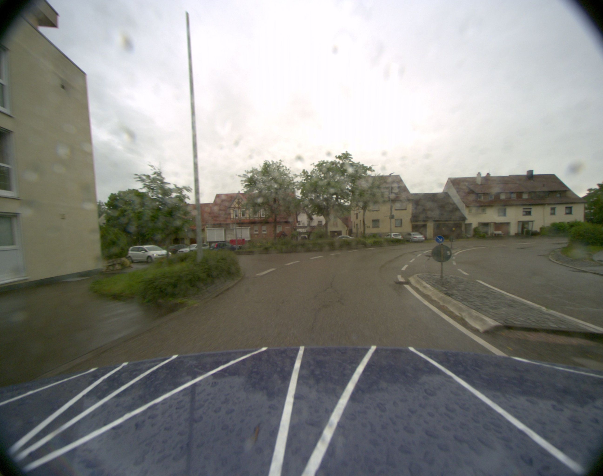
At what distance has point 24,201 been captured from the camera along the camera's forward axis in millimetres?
7449

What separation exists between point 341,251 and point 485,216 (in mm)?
30891

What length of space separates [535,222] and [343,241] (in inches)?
1430

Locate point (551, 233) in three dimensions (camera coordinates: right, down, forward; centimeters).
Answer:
(3750, -109, 3193)

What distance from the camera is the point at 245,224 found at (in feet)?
122

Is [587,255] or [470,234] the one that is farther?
[470,234]

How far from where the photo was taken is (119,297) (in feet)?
18.8

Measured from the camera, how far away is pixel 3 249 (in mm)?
6961

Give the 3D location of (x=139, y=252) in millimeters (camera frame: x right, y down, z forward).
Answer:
(-14588, 1140, 18980)

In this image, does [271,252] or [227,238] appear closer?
[271,252]

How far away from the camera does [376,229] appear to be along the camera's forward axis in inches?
1418

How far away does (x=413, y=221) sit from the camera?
35.6 m

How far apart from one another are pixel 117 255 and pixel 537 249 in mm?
33342

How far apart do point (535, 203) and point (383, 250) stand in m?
33.9

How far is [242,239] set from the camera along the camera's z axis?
33.9 metres

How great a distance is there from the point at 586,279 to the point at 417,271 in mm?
6258

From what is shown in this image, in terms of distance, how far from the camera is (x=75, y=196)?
9568 mm

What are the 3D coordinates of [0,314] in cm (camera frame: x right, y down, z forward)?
(-953, 232, 668)

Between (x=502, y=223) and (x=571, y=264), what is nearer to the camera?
(x=571, y=264)

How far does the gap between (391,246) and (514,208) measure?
27857mm

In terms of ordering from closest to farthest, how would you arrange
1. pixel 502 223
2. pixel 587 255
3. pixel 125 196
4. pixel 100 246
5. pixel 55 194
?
1. pixel 55 194
2. pixel 100 246
3. pixel 587 255
4. pixel 502 223
5. pixel 125 196

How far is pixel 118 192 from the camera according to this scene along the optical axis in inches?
1545

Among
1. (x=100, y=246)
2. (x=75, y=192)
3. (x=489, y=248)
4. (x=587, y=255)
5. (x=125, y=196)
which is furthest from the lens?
(x=125, y=196)
